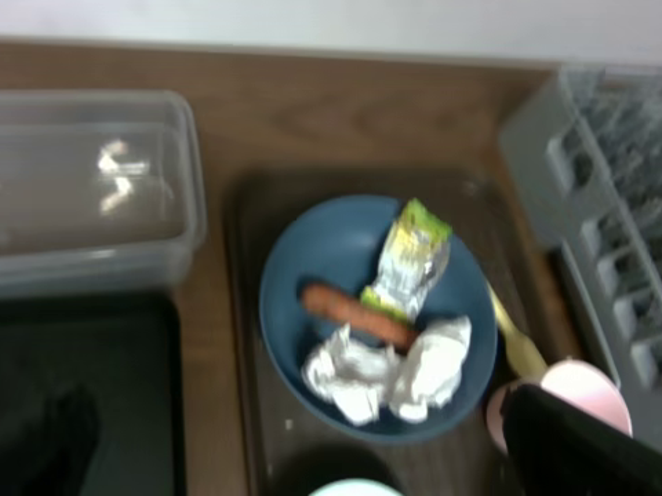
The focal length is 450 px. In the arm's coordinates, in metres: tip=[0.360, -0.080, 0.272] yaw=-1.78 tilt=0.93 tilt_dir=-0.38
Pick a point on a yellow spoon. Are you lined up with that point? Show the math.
Yellow spoon: at (527, 364)
Going straight down, the gripper lands at: (215, 447)
Gap right in the image ≈ 0.277 m
Gap up in the image ≈ 0.074 m
Image right, in the arm's axes = (cos(yaw), sin(yaw)) = (cos(-1.78), sin(-1.78)) = (-0.208, -0.978)
Image up, in the arm's axes = (-sin(yaw), cos(yaw)) = (0.978, -0.208)
Move = gap right · image right + gap up · image up = 0.277 · (-0.208, -0.978) + 0.074 · (0.978, -0.208) = (0.015, -0.286) m
Goal = tip + move = (0.360, -0.080) + (0.015, -0.286) = (0.375, -0.366) m
Length of the move = √(0.015² + (-0.286)²) = 0.286 m
Lined up (within 0.02 m)? 0.286 ≥ 0.02, so no
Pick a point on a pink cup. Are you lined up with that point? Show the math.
Pink cup: at (574, 380)
Going straight down, the gripper lands at: (215, 447)
Gap right in the image ≈ 0.259 m
Gap up in the image ≈ 0.048 m
Image right, in the arm's axes = (cos(yaw), sin(yaw)) = (cos(-1.78), sin(-1.78)) = (-0.208, -0.978)
Image up, in the arm's axes = (-sin(yaw), cos(yaw)) = (0.978, -0.208)
Move = gap right · image right + gap up · image up = 0.259 · (-0.208, -0.978) + 0.048 · (0.978, -0.208) = (-0.007, -0.263) m
Goal = tip + move = (0.360, -0.080) + (-0.007, -0.263) = (0.353, -0.343) m
Length of the move = √((-0.007)² + (-0.263)²) = 0.263 m
Lined up (within 0.02 m)? 0.263 ≥ 0.02, so no
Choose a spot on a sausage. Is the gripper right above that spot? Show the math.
Sausage: at (328, 303)
Going straight down, the gripper lands at: (215, 447)
Gap right in the image ≈ 0.082 m
Gap up in the image ≈ 0.111 m
Image right, in the arm's axes = (cos(yaw), sin(yaw)) = (cos(-1.78), sin(-1.78)) = (-0.208, -0.978)
Image up, in the arm's axes = (-sin(yaw), cos(yaw)) = (0.978, -0.208)
Move = gap right · image right + gap up · image up = 0.082 · (-0.208, -0.978) + 0.111 · (0.978, -0.208) = (0.092, -0.103) m
Goal = tip + move = (0.360, -0.080) + (0.092, -0.103) = (0.452, -0.183) m
Length of the move = √(0.092² + (-0.103)²) = 0.138 m
Lined up (within 0.02 m)? 0.138 ≥ 0.02, so no
